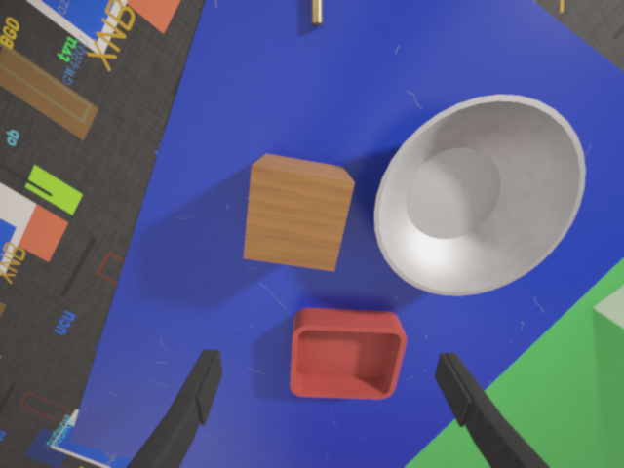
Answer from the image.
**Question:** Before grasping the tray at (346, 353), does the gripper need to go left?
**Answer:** no

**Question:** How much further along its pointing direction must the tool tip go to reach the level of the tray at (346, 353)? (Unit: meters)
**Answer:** Approx. 0.114 meters.

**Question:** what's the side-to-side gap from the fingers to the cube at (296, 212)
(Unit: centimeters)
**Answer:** Roughly 1.4 centimeters left for the cube at (296, 212).

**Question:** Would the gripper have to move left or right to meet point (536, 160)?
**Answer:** For point (536, 160), it's right.

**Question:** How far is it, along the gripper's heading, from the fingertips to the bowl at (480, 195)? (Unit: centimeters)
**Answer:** Roughly 11.1 centimeters.

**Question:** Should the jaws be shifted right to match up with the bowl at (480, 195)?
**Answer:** yes

